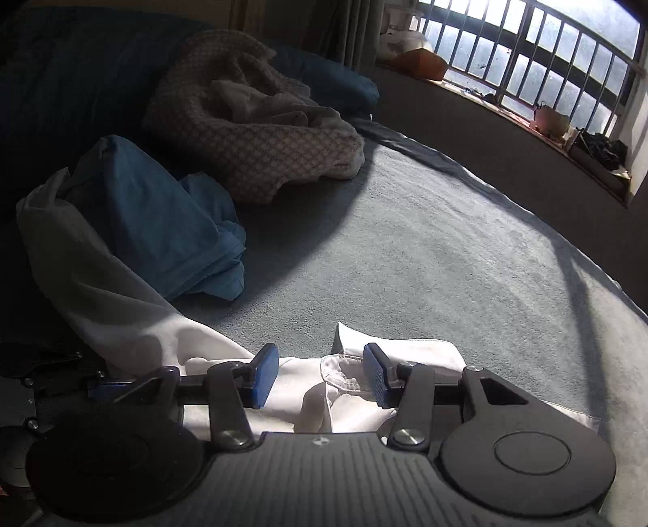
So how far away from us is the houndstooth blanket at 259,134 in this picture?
~346 millimeters
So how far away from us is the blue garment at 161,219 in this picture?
~265 millimeters
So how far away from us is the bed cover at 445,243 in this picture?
~430 millimeters
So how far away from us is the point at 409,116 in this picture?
~1218 millimeters
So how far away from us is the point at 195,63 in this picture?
~393 millimeters
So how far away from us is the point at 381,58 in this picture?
~1234 millimeters
